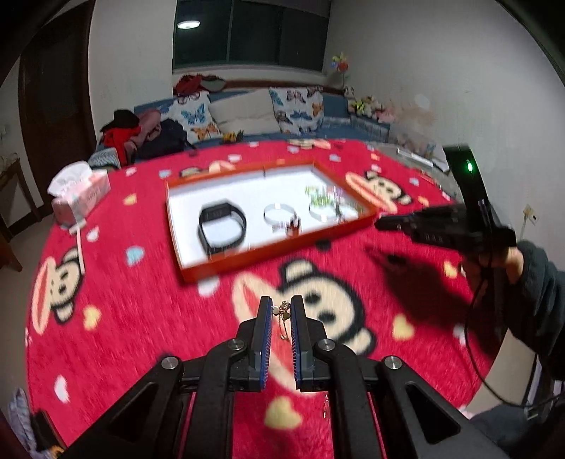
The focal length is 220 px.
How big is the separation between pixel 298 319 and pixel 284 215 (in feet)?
0.803

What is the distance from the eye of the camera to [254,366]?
2.81 inches

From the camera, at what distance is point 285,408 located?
5.82 inches

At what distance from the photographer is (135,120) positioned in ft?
3.478

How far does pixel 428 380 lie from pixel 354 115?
2592mm

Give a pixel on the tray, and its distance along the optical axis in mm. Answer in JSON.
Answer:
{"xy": [275, 251], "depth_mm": 265}

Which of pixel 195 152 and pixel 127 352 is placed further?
pixel 195 152

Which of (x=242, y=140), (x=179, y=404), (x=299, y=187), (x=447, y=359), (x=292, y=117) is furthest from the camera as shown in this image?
(x=292, y=117)

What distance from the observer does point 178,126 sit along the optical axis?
1.263m

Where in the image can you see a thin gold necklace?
(283,310)

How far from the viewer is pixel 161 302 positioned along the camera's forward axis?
205mm

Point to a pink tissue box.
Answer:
(79, 192)

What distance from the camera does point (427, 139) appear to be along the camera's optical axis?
1.521m

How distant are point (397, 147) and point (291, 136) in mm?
1120

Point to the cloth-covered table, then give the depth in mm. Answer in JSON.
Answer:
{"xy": [106, 318], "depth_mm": 176}

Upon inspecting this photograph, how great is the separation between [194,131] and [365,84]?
79.26 inches

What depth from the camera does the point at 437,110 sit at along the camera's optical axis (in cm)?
137.1

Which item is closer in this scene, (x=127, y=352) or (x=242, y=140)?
(x=127, y=352)

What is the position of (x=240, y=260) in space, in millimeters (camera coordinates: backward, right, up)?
(-244, -48, -16)

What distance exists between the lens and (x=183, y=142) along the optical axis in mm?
1206

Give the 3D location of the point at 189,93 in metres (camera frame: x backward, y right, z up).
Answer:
(-1.395, -0.801, 1.305)
